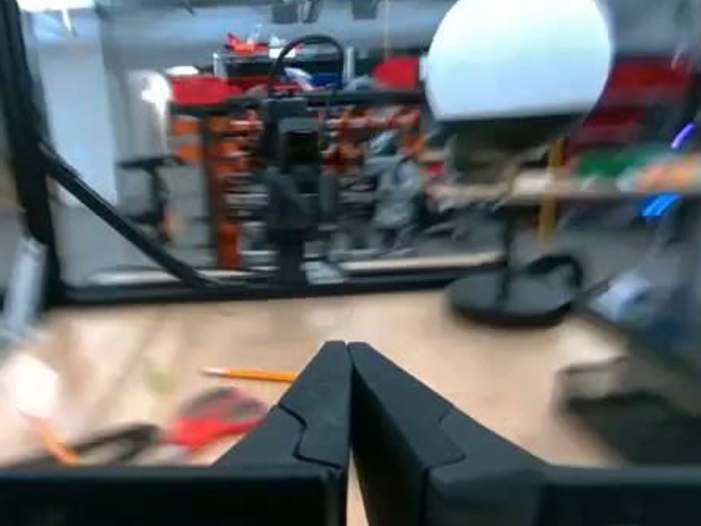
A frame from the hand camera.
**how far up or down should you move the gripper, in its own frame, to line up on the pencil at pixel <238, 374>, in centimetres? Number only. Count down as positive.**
22.6

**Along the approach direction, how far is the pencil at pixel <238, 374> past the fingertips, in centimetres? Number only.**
36.4

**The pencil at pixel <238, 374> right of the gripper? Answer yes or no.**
no

